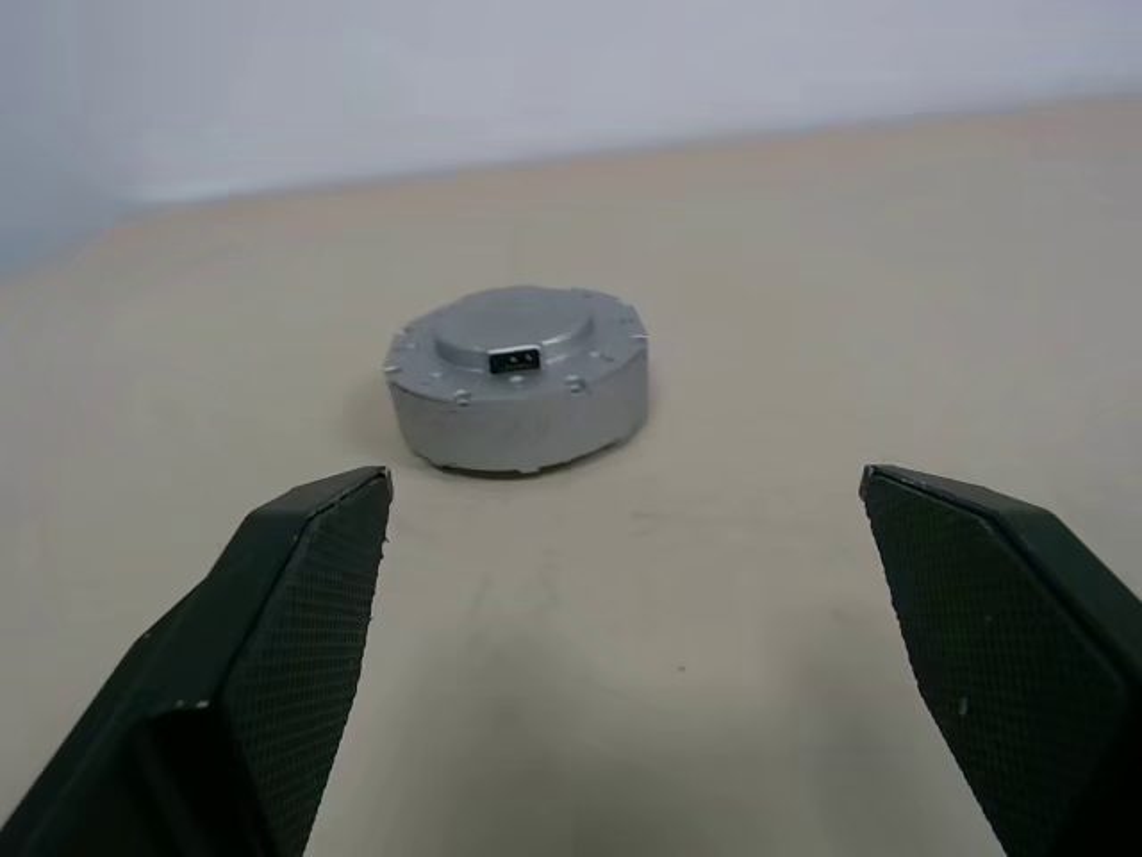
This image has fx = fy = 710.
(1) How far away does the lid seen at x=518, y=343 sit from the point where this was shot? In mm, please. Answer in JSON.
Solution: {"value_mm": 211}
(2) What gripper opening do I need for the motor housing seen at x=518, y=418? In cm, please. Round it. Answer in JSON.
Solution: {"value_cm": 8}
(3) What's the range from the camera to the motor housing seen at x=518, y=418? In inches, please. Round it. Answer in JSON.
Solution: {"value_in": 8}
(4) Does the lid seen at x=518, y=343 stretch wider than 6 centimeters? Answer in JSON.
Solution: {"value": true}
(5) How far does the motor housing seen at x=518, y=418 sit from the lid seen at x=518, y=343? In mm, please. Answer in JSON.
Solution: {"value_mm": 23}
